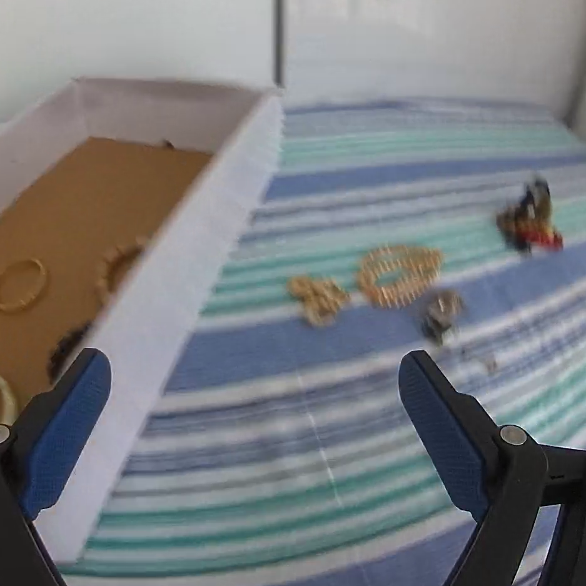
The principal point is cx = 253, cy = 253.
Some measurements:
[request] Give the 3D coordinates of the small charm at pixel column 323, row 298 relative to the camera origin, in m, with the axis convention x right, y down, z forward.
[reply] [0.060, 0.043, 0.321]
